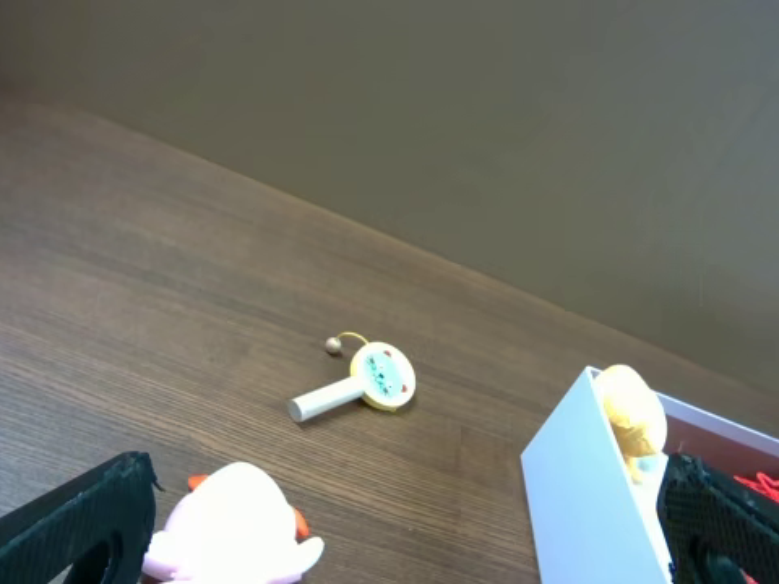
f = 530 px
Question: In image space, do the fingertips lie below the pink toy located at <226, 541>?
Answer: No.

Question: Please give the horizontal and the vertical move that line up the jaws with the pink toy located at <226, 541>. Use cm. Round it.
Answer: 7 cm left and 11 cm down.

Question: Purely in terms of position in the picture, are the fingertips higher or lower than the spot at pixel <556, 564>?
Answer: Higher.

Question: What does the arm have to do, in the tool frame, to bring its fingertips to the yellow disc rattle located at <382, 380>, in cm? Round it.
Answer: 2 cm left, 14 cm down and 23 cm forward.

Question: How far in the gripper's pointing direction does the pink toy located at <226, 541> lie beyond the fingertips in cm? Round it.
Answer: 7 cm.

